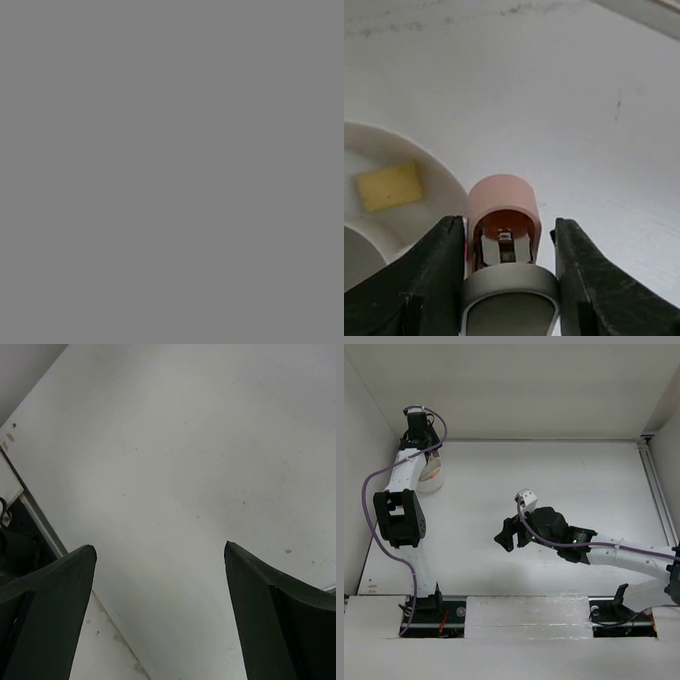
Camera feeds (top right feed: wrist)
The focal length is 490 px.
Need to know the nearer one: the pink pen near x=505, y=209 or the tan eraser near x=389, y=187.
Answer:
I'd say the pink pen.
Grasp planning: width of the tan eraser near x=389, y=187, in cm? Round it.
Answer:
I'd estimate 2 cm.
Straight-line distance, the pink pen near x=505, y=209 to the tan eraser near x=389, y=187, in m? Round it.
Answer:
I get 0.15 m.
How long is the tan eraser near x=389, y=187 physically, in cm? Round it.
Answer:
My estimate is 3 cm.
